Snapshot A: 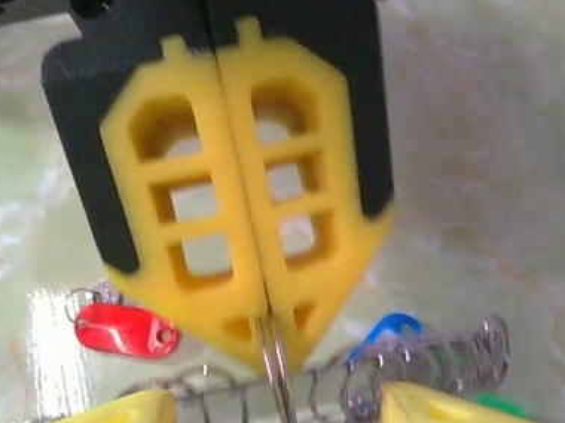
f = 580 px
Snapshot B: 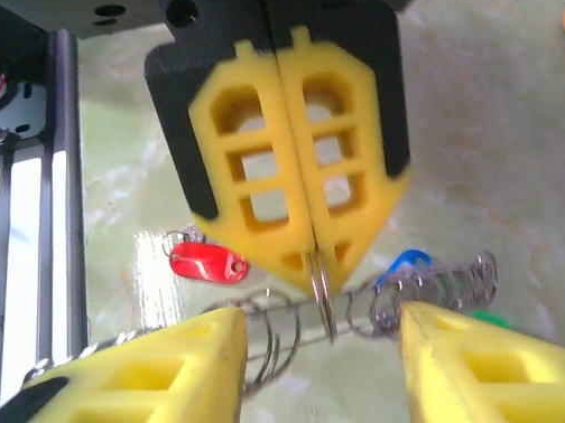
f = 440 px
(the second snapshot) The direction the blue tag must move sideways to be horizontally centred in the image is left.
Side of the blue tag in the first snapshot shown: right.
